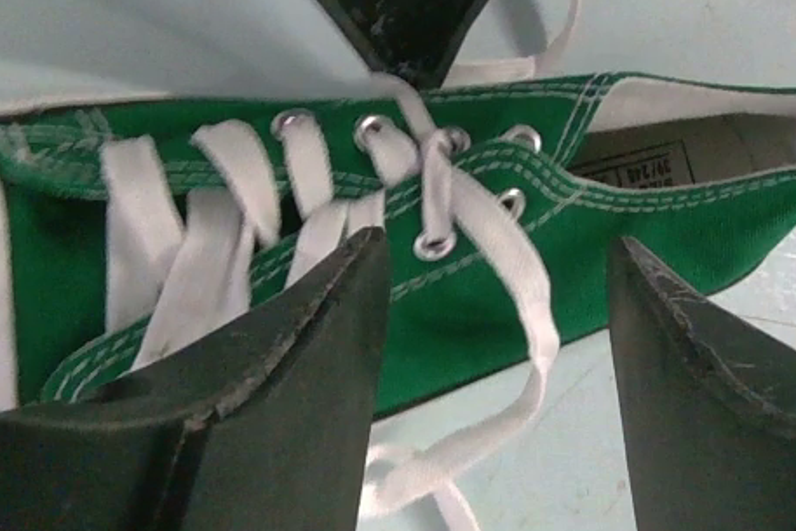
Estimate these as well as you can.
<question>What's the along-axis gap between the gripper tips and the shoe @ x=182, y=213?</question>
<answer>About 0.009m, forward only.</answer>
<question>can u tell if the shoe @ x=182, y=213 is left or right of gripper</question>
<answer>I'm going with left.</answer>
